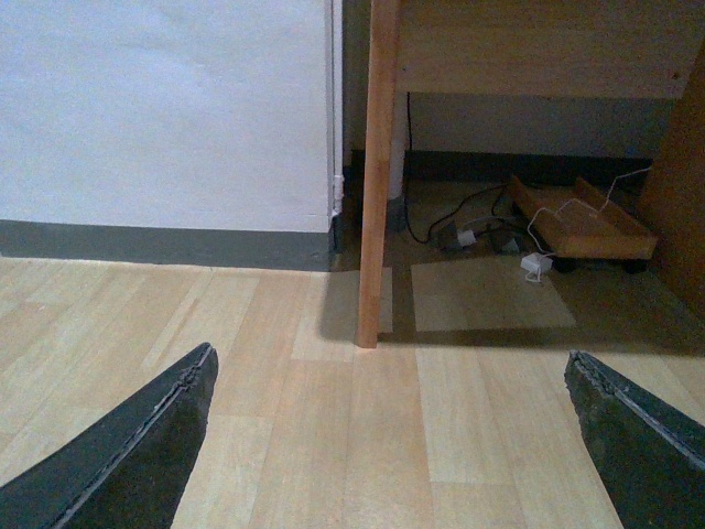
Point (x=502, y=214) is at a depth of 141.0 centimetres.
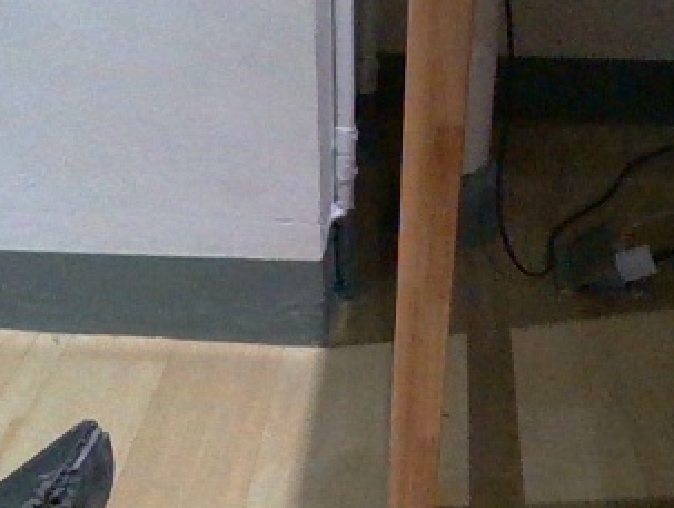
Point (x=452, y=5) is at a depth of 53.2 centimetres.
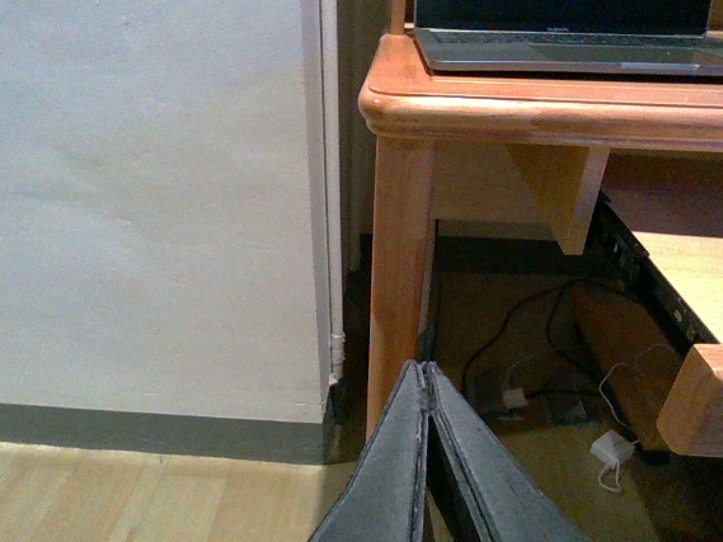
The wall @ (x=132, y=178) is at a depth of 67.1 centimetres.
